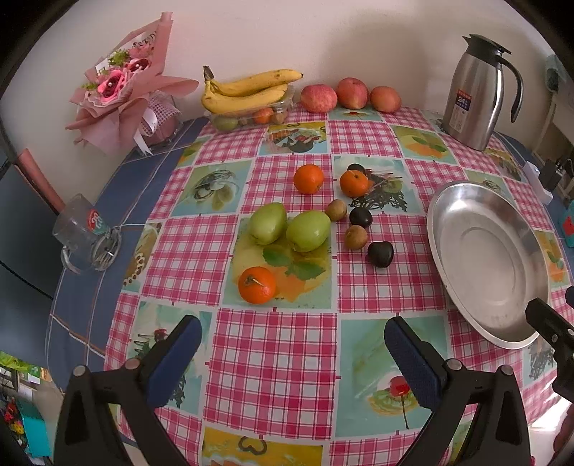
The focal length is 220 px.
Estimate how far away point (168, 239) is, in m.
0.28
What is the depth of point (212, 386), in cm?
17.7
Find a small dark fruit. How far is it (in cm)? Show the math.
Pixel: (379, 251)
Edge pixels: (380, 241), (380, 267)
Span in the image = 267 − 241 = 26 px
True span ≈ 2.6 cm
Depth = focal length × true span ÷ span in the image = 220 × 2.6 ÷ 26 = 22.0 cm
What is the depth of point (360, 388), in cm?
16.3
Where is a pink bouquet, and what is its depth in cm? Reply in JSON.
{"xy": [124, 122], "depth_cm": 30.0}
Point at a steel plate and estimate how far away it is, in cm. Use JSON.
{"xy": [473, 253], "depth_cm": 21.2}
